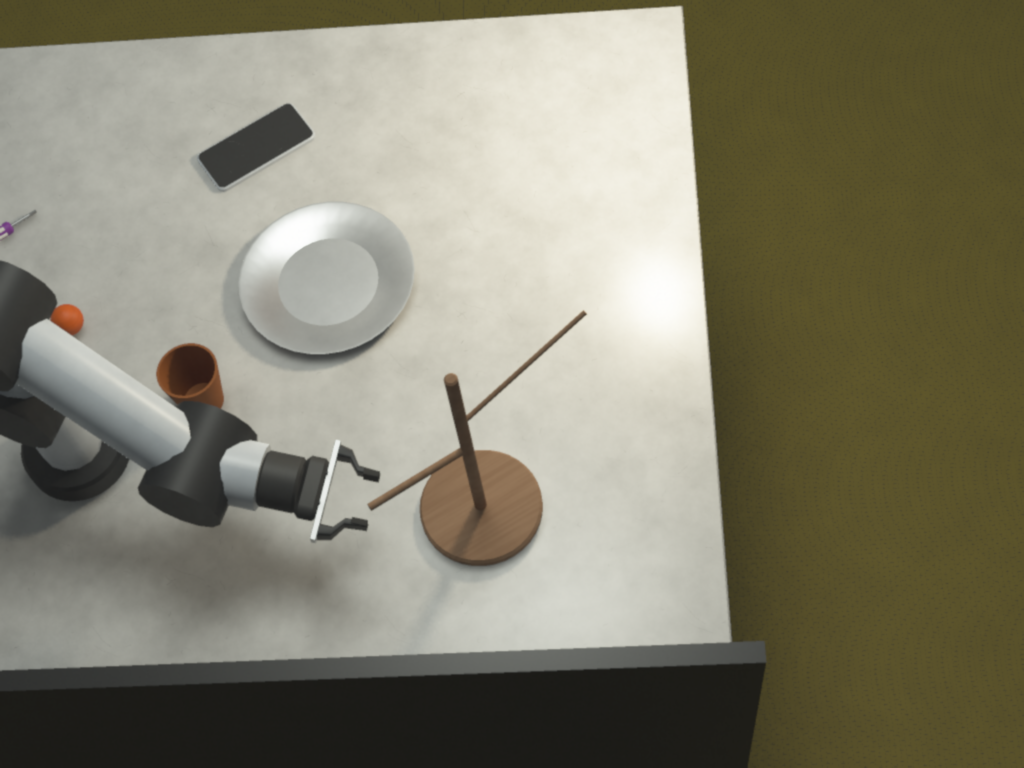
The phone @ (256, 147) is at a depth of 218 cm.
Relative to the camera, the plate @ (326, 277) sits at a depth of 208 cm.
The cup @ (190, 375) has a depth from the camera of 201 cm.
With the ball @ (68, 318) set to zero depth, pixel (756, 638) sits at 71 cm.
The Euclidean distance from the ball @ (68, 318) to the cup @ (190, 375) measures 17 cm.
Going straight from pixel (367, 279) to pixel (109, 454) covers 38 cm.
